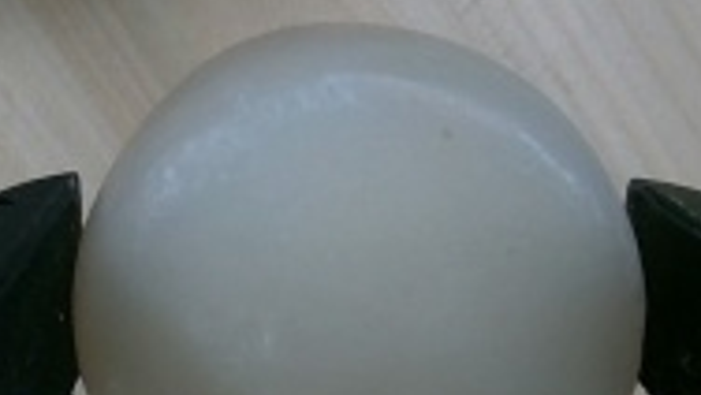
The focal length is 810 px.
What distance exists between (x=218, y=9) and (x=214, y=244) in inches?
4.40

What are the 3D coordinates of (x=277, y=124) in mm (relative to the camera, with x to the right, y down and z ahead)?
(-7, -7, 74)

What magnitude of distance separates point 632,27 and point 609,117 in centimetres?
2.1

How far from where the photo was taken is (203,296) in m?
0.076

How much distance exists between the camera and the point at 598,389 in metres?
0.083

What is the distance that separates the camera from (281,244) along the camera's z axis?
0.075 metres

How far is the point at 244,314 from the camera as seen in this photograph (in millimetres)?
76

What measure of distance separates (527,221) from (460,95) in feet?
0.044

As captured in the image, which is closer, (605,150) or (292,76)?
(292,76)

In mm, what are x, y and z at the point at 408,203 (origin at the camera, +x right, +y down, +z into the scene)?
(5, 0, 76)

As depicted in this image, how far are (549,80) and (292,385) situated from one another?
0.445 feet

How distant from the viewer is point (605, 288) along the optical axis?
0.081m

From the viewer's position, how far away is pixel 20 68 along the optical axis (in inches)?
6.66

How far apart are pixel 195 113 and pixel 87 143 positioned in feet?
0.357

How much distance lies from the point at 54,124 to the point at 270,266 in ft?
0.378

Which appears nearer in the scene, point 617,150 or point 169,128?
point 169,128

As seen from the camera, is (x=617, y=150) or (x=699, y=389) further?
(x=617, y=150)

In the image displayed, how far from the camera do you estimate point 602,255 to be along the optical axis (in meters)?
0.081

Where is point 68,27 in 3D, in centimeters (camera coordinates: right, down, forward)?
(-6.1, -3.7, 17.0)

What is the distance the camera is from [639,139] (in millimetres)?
201

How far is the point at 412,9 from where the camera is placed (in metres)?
0.184
